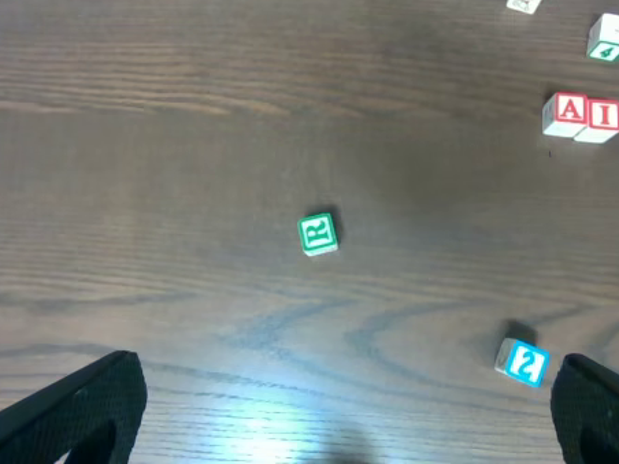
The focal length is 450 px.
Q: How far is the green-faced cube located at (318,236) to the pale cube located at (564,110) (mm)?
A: 252
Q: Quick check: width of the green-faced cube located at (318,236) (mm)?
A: 31
